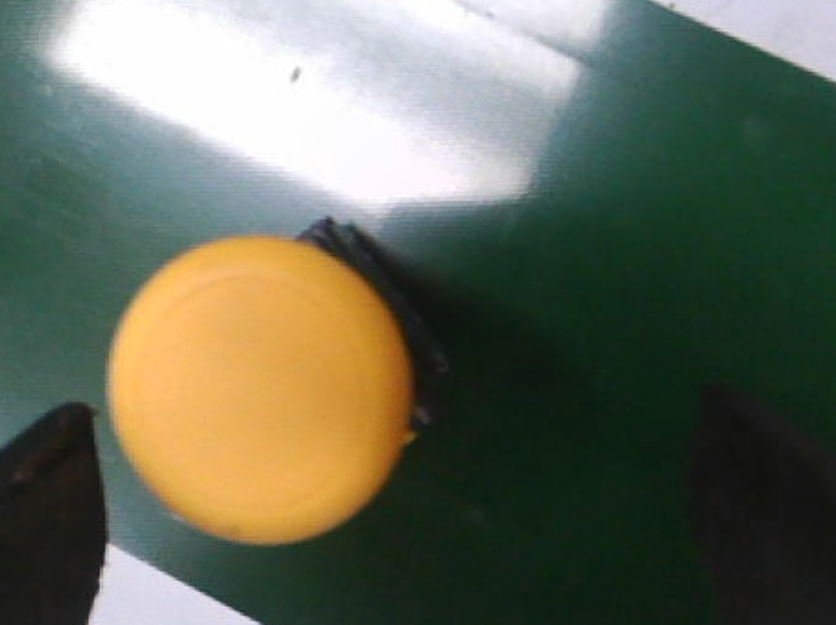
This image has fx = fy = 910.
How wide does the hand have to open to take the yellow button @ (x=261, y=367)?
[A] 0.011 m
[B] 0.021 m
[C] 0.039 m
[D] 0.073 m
C

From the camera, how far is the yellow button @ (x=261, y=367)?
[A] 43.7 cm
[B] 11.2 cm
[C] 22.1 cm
B

